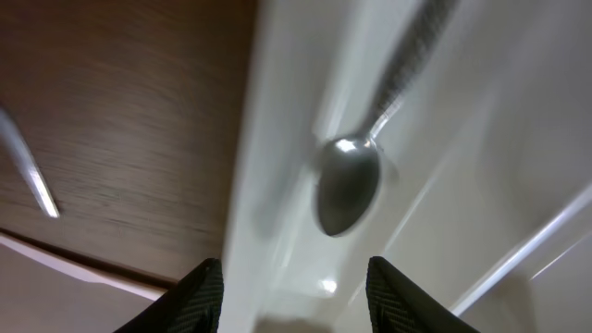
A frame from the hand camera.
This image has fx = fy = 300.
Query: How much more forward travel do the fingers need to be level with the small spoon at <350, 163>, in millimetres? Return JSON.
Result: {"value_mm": 60}
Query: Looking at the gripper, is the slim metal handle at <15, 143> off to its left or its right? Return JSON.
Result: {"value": "left"}
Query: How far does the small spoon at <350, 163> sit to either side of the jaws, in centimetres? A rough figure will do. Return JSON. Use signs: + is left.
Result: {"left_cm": -3}
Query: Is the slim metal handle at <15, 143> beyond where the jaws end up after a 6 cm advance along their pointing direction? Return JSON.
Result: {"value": true}
